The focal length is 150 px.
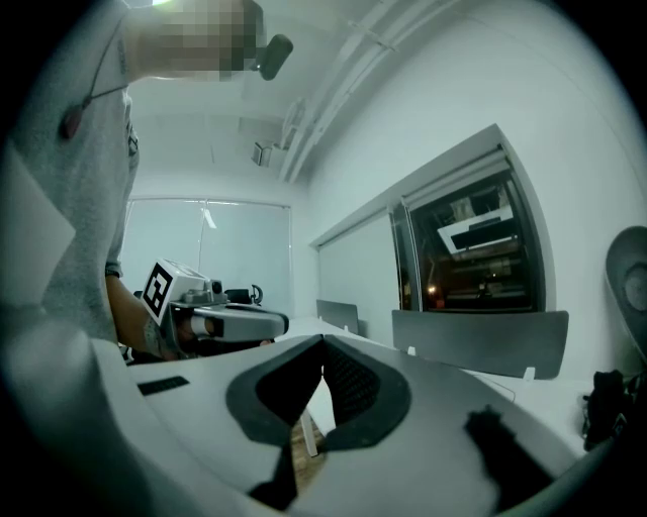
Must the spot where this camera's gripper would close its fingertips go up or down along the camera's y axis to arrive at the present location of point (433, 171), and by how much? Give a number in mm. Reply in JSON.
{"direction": "up", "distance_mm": 561}

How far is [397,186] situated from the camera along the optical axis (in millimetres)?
869

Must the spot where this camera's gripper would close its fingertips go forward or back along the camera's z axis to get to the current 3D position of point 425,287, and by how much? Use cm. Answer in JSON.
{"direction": "forward", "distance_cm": 78.0}

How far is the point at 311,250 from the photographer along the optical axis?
2138mm

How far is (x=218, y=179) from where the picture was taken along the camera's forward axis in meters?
1.713

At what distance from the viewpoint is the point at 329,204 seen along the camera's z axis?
1.620 meters

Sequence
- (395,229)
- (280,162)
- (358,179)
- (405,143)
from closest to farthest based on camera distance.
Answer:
(405,143)
(395,229)
(358,179)
(280,162)

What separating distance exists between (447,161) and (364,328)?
136.5 cm

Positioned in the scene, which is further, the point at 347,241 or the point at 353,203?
the point at 347,241

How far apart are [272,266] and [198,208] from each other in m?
1.246

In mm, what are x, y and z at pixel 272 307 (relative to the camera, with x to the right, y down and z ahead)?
(-657, 604, 1805)

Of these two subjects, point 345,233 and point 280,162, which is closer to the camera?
point 345,233

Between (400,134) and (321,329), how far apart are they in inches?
66.34

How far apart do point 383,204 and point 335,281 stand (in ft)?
3.280

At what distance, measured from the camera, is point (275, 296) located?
184.8cm

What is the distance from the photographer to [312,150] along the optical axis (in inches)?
83.41

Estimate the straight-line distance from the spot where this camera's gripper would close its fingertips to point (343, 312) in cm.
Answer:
123.6

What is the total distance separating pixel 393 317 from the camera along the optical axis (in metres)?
0.789

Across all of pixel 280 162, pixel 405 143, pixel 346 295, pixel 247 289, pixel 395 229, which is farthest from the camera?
pixel 280 162

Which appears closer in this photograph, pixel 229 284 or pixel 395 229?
pixel 395 229

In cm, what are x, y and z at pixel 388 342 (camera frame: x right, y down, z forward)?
(48.8, 64.0, 103.1)

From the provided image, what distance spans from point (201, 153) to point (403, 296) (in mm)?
3072

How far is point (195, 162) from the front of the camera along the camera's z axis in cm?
158.0

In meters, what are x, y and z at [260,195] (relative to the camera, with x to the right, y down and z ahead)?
(-0.900, -0.894, 1.936)

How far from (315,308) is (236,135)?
2989 mm

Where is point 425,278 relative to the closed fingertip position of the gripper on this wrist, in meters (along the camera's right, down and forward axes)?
(0.674, 0.072, 0.797)

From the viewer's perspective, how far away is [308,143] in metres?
1.484
